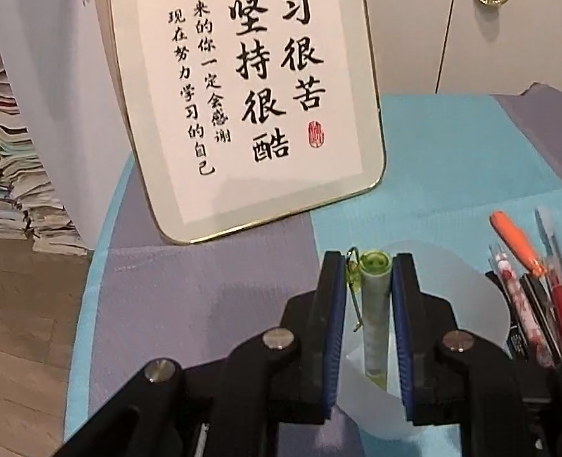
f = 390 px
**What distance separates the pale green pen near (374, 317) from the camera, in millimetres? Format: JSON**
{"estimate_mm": 122}

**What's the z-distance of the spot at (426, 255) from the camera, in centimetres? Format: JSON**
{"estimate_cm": 16.1}

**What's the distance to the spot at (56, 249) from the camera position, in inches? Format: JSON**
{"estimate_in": 38.5}

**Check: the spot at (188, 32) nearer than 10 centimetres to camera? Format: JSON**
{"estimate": false}

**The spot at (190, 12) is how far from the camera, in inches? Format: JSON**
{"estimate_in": 9.2}

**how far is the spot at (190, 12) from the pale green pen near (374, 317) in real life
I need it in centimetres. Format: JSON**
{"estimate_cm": 22.7}

